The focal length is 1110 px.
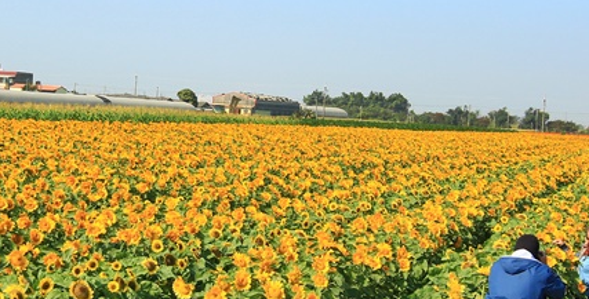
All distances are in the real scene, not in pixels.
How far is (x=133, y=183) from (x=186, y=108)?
166ft

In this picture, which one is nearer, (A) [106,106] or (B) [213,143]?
(B) [213,143]

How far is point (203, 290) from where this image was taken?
7.30 m

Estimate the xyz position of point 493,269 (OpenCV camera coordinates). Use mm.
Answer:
(1149, 704, 6616)

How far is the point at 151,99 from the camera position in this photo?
68905 millimetres

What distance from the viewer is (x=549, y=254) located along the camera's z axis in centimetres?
894

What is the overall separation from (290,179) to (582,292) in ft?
21.2

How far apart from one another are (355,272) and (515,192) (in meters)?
6.30

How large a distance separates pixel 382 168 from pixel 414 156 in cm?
429

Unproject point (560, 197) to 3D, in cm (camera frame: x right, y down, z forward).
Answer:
(329, 61, 1429)

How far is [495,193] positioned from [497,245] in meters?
4.58

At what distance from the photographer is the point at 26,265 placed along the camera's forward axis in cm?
643

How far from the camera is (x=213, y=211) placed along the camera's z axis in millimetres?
10469

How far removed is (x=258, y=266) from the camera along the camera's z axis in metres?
7.12

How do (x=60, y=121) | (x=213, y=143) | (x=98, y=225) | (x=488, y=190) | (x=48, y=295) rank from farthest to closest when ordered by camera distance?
(x=60, y=121) > (x=213, y=143) > (x=488, y=190) > (x=98, y=225) > (x=48, y=295)

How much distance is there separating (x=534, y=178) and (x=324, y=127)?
27374 millimetres

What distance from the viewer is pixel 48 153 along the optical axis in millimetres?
15194

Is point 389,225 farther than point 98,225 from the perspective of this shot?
Yes

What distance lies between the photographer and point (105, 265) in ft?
22.4

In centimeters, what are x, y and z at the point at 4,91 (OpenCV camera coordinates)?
(-1425, -290, 5360)

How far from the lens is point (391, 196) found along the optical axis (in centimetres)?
1336

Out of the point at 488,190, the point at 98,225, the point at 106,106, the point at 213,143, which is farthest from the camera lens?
the point at 106,106

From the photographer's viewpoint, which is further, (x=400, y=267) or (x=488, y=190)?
(x=488, y=190)
